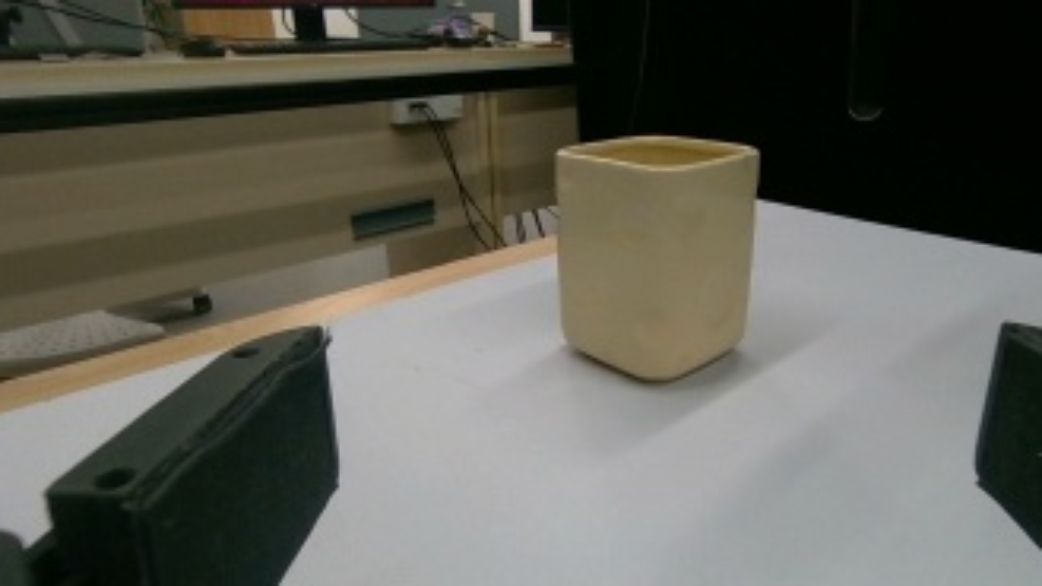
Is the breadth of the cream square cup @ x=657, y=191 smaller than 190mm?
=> Yes.
